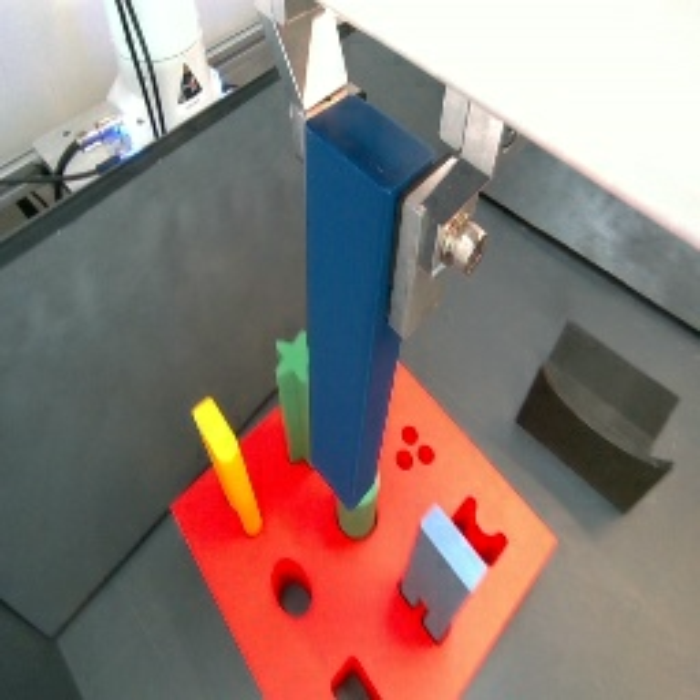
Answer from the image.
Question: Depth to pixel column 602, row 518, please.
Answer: 0.409 meters

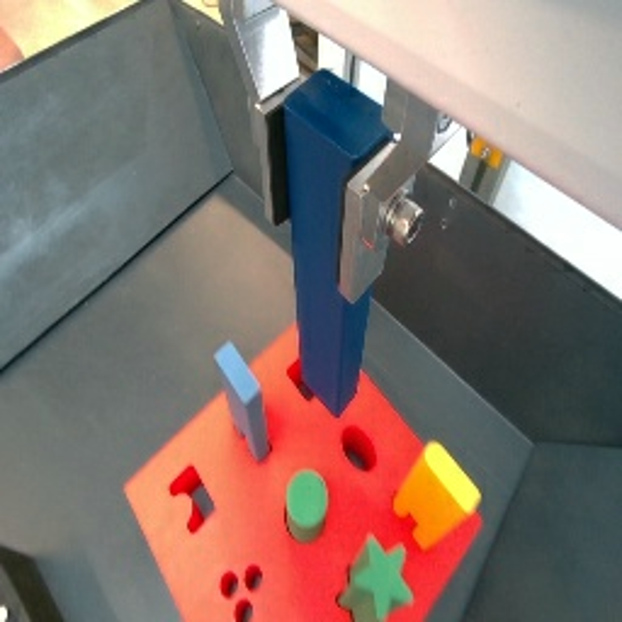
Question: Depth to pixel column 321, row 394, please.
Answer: 0.237 meters

